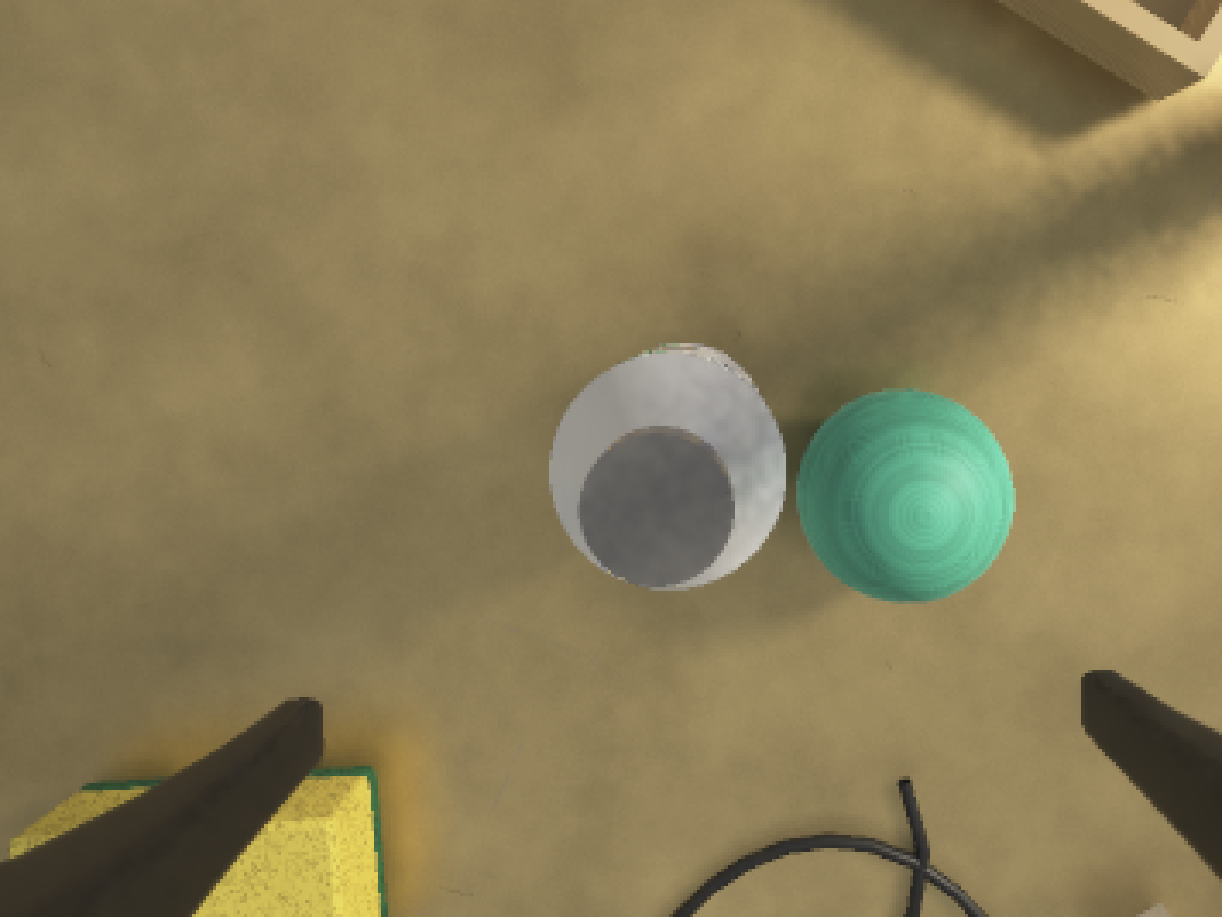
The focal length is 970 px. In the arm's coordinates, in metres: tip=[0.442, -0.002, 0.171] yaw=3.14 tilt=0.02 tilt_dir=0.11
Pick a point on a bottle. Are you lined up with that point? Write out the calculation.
Bottle: pixel (667, 475)
Spot straight below the gripper: (709, 546)
Offset right in the picture ≈ -0.007 m
Offset up in the picture ≈ 0.019 m
Picture right, in the arm's axes = (cos(yaw), sin(yaw)) = (cos(3.14), sin(3.14)) = (-1.000, 0.002)
Picture up, in the arm's axes = (-sin(yaw), cos(yaw)) = (-0.002, -1.000)
Move = offset right × picture right + offset up × picture up = -0.007 × (-1.000, 0.002) + 0.019 × (-0.002, -1.000) = (0.007, -0.019) m
New position = tip + move = (0.442, -0.002) + (0.007, -0.019) = (0.449, -0.021) m
Length of the move = √(0.007² + (-0.019)²) = 0.02025 m
Lined up (within 0.02 m)? 0.02025 ≥ 0.02, so no
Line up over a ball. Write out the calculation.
Ball: pixel (904, 496)
Spot straight below the gripper: (709, 546)
Offset right in the picture ≈ 0.054 m
Offset up in the picture ≈ -0.003 m
Picture right, in the arm's axes = (cos(yaw), sin(yaw)) = (cos(3.14), sin(3.14)) = (-1.000, 0.002)
Picture up, in the arm's axes = (-sin(yaw), cos(yaw)) = (-0.002, -1.000)
Move = offset right × picture right + offset up × picture up = 0.054 × (-1.000, 0.002) + (-0.003) × (-0.002, -1.000) = (-0.054, 0.003) m
New position = tip + move = (0.442, -0.002) + (-0.054, 0.003) = (0.388, 0.001) m
Length of the move = √((-0.054)² + 0.003²) = 0.054 m
Lined up already (within 0.02 m)? 0.054 ≥ 0.02, so no
